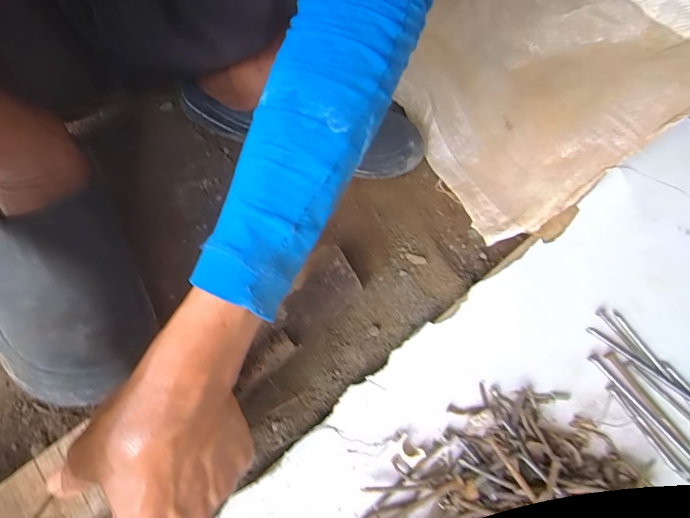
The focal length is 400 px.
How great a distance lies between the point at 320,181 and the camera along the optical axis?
210 millimetres

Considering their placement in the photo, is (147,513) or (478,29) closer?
(147,513)

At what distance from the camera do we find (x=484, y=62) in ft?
1.647

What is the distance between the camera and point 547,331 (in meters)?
0.369

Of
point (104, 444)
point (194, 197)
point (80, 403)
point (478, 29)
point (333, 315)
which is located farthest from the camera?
point (478, 29)

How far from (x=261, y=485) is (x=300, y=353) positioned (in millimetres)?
104

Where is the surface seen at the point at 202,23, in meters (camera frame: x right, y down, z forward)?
(-0.109, -0.178, 0.294)

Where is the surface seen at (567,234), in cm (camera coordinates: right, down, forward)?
(22.5, -2.5, 43.4)

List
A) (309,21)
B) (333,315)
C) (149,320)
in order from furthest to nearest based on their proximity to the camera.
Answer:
(333,315) → (149,320) → (309,21)

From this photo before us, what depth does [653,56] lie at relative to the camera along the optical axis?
414 millimetres

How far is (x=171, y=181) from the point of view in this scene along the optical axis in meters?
0.406

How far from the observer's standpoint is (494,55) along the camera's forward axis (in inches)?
19.68

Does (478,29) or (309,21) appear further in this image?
(478,29)

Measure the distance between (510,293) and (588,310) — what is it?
69 mm

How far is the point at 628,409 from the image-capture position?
13.82 inches

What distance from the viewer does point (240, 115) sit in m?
0.418

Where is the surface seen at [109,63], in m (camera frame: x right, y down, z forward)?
(-0.187, -0.154, 0.299)

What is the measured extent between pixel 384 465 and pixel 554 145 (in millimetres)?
343

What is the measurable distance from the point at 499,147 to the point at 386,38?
0.294 m

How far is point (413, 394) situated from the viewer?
0.328 m

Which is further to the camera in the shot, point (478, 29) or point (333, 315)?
point (478, 29)

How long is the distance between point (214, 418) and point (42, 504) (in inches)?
5.71

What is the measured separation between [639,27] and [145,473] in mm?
560
